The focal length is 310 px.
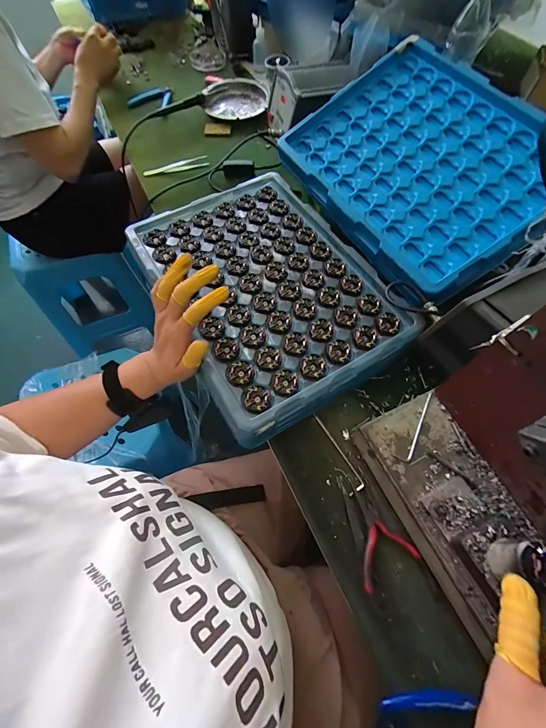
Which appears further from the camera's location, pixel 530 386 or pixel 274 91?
pixel 274 91

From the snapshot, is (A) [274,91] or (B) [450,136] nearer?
(B) [450,136]

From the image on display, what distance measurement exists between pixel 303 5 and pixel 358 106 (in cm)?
36.0

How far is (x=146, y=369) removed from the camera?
1.316 feet

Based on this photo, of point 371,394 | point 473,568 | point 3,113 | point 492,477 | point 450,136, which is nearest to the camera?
point 473,568

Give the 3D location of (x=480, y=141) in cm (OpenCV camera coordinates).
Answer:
(29.0, -31.0, 43.7)

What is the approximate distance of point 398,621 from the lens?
0.30 metres

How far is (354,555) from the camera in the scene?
32.5 centimetres

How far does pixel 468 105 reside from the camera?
0.46m

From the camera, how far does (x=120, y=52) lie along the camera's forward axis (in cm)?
73.2

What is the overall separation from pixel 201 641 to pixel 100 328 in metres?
1.20

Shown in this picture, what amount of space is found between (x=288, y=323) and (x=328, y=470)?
188 millimetres

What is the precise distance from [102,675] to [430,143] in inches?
25.65

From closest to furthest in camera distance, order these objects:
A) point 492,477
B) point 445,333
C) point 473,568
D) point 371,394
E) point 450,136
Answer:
point 473,568, point 492,477, point 445,333, point 371,394, point 450,136

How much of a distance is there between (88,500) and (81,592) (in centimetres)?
7.1

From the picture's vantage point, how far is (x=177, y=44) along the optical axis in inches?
34.36

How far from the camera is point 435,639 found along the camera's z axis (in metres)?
0.30

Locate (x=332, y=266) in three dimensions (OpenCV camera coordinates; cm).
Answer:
(8.5, -14.1, 45.0)

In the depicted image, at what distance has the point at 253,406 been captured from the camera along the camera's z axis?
1.152ft

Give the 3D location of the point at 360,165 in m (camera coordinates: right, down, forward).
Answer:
(0.133, -0.303, 0.478)

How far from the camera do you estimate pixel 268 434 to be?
36.7cm

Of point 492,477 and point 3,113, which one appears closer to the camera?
point 492,477

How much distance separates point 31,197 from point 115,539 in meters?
0.88
